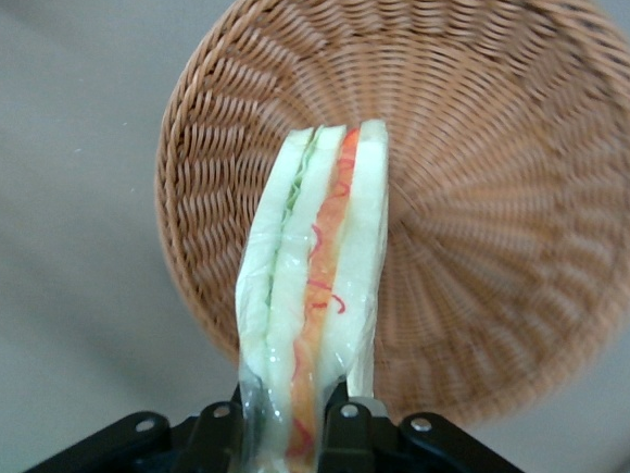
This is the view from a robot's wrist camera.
Find which of the basket located at (500, 193) and the sandwich located at (315, 290) lies farther from the camera.
The basket.
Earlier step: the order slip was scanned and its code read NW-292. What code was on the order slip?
NW-292
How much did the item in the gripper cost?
The photo doesn't show its price, so I can't tell.
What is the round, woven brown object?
A wicker basket
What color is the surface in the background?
Plain grey
